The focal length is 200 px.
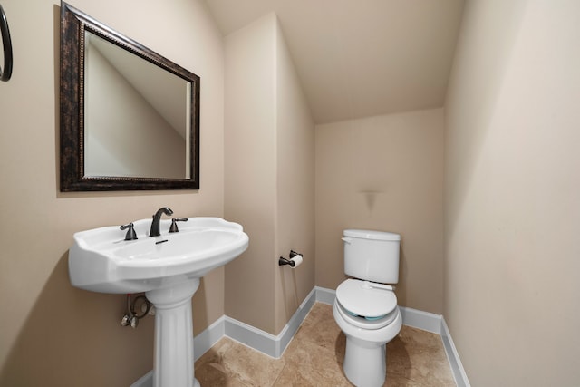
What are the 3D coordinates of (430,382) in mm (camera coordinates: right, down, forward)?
(785, 1055, 1129)

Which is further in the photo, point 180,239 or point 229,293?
point 229,293

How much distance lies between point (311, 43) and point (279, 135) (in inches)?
27.1

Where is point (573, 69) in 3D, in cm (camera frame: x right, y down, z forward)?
(61, -27, 44)

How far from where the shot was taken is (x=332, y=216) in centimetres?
189

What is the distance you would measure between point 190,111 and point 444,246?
76.6 inches

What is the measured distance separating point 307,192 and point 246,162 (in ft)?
2.13

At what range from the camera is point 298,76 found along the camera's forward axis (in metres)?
1.57

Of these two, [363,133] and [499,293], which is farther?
[363,133]

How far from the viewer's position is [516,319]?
62 cm

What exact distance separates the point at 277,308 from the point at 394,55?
1.79m

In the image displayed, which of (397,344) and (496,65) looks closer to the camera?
(496,65)

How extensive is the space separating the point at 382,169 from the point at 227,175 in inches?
49.2

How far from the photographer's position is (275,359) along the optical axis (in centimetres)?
127

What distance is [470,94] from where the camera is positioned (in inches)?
38.4

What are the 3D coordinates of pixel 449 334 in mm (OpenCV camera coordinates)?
(1022, 908, 1302)

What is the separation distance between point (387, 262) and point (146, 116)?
5.86 ft

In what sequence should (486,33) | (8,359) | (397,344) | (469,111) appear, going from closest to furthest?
(8,359), (486,33), (469,111), (397,344)

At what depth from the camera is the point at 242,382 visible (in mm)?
1127

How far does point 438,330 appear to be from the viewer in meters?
1.52

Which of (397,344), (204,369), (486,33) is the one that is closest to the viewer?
(486,33)

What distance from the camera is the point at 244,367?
1215mm

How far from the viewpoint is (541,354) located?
1.68 feet
